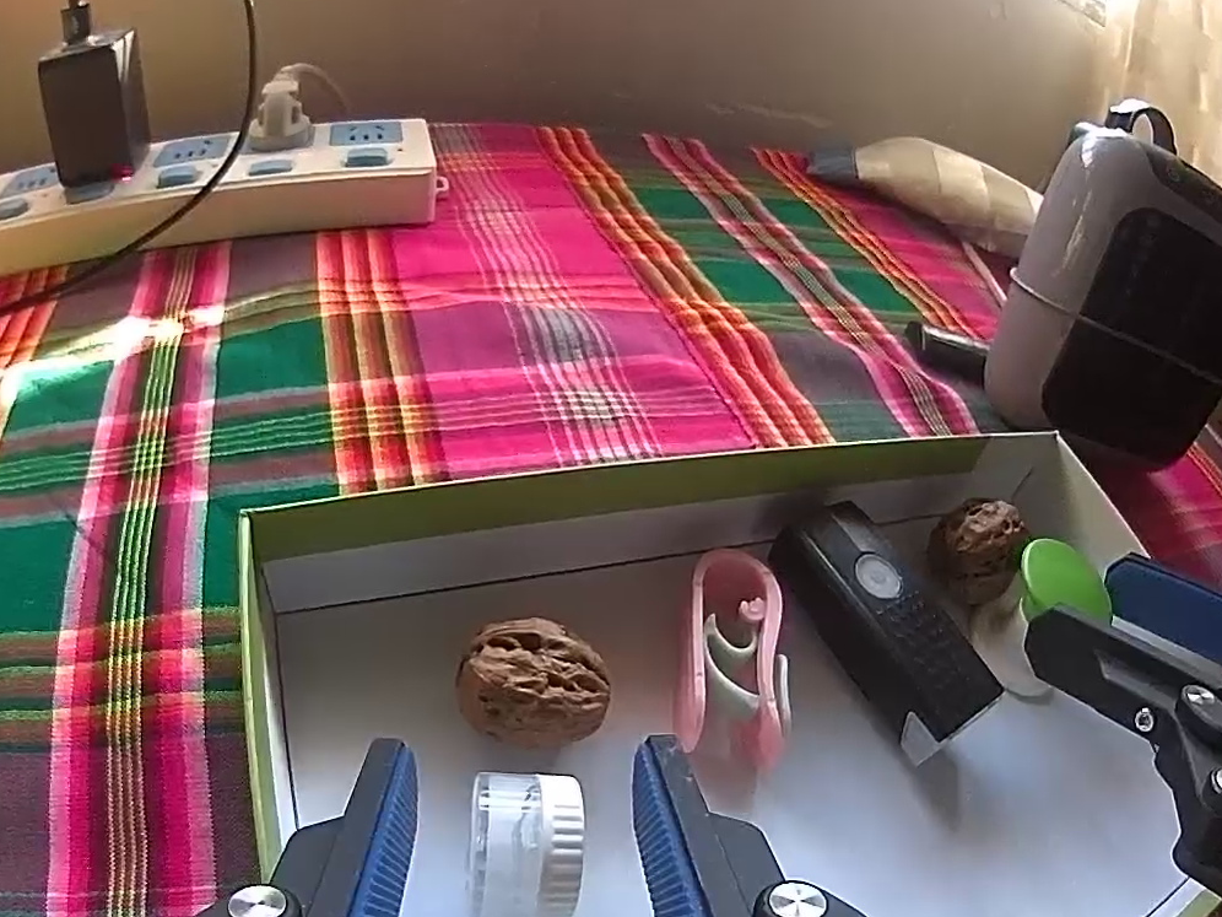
To decrease the gap between the pink clip and the white power strip by moving only the pink clip, do I sweep it right or left in the image? Answer: left
If tape were laid horizontally from the left edge of the picture, which would it reach only using more tape, the pink clip or the walnut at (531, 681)? Answer: the pink clip
To put the white power strip dead centre, is aiming the camera a bit more to the left the correct fix? Answer: yes
Suppose the white power strip and the walnut were aligned directly in front of the lens, one behind the other. Which would be hidden, the walnut or the white power strip? Answer: the white power strip
Turn the image upside down: which of the walnut or the white power strip would now appear lower? Answer: the white power strip
